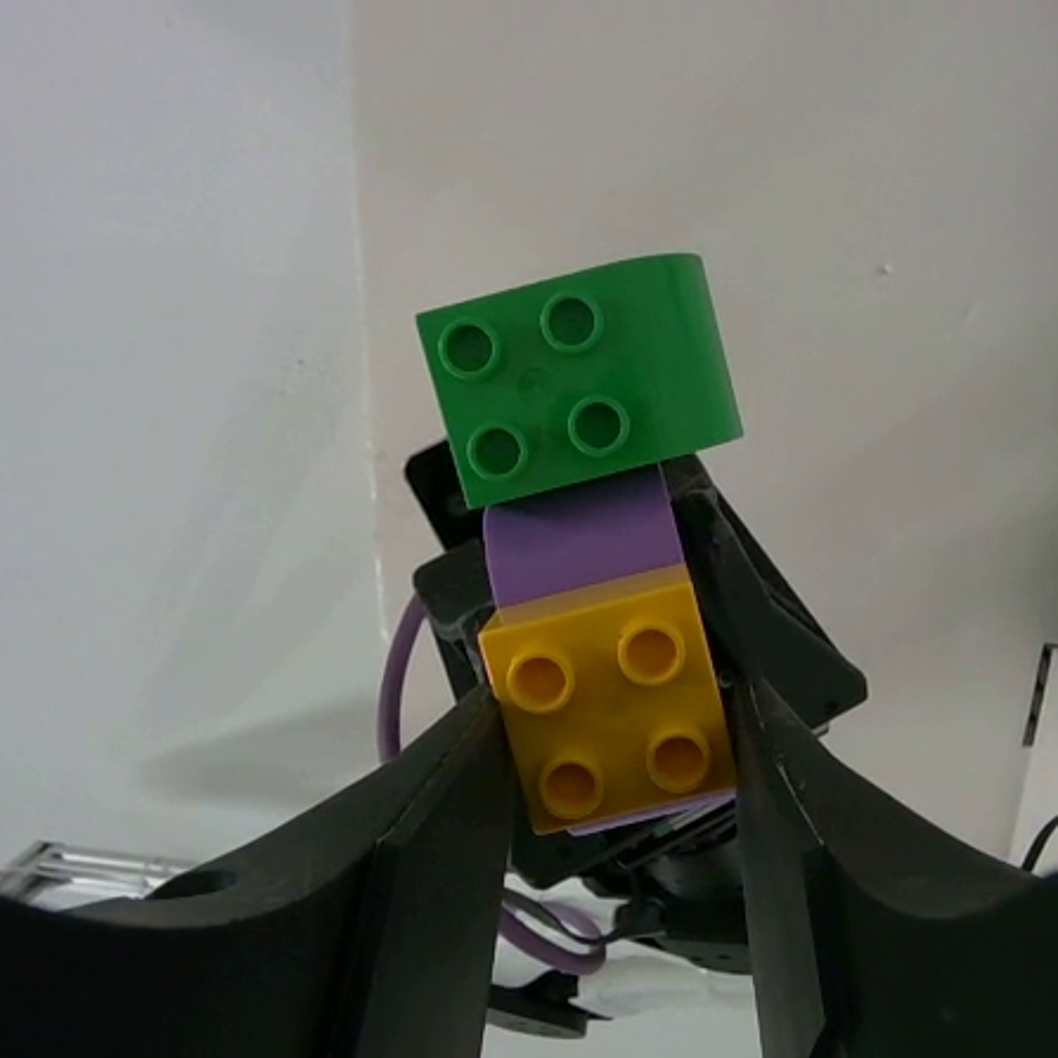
the green brick near (578, 377) / the purple lego near (600, 531) distance (inches) = 0.9
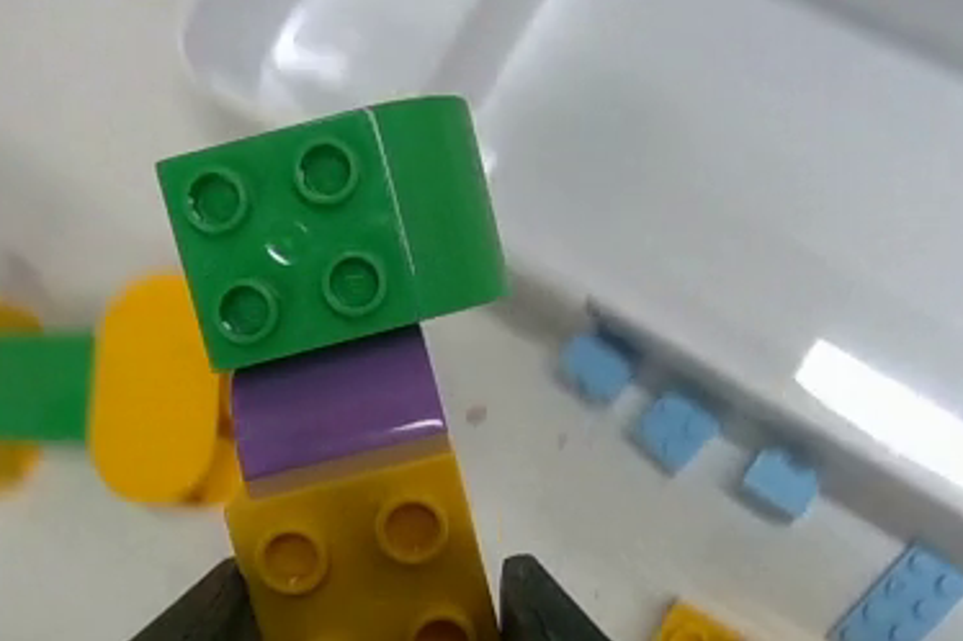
the green brick near (343, 227) / the purple lego near (348, 400) distance (inches) = 1.0
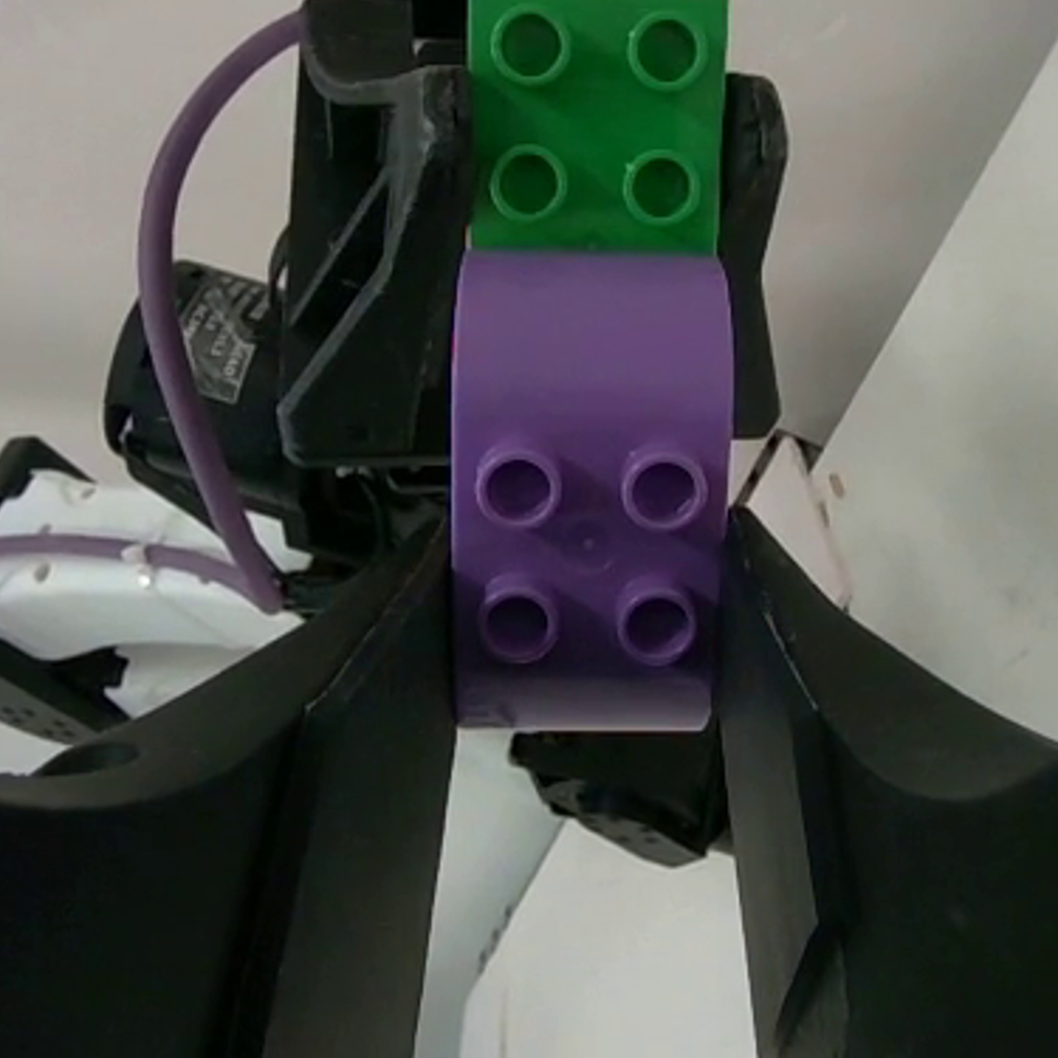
the green brick near (599, 83) / the purple brick near (591, 359) distance (inches) = 1.4
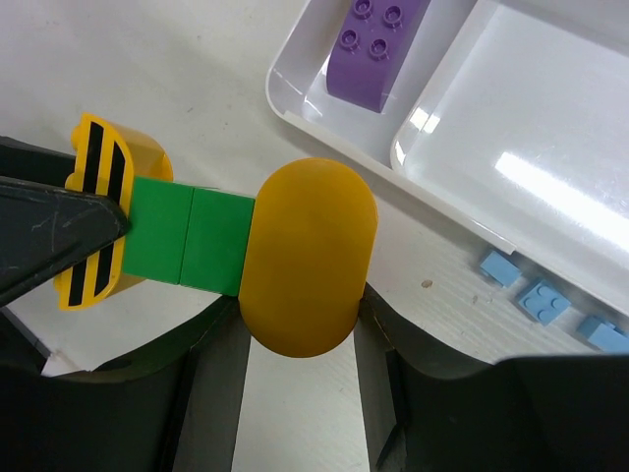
the purple brick near (378, 29) / the green brick near (219, 225) distance (inches) = 5.1
